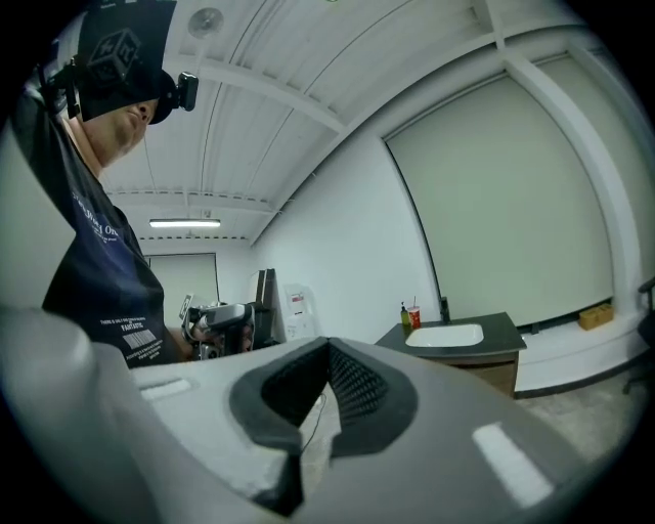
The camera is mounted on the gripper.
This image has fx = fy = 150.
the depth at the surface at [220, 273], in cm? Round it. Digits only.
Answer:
340
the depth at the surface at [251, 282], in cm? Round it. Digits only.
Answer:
327
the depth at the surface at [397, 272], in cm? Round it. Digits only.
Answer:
120
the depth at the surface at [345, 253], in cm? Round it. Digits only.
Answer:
162
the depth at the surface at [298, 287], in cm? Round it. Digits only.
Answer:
212
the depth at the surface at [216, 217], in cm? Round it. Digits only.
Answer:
259
